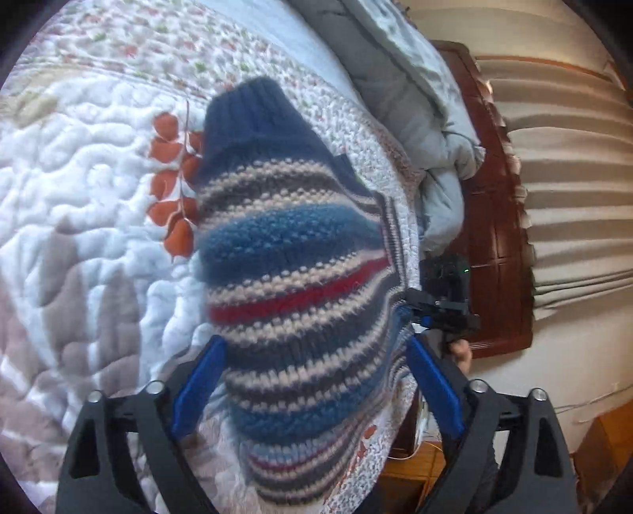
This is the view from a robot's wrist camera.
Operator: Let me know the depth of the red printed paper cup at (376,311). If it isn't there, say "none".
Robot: none
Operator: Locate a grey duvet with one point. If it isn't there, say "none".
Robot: (415,118)
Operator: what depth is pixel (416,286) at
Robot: 26.0 in
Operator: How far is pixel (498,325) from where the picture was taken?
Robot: 35.5 in
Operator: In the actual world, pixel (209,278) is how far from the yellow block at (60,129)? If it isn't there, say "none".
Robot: none
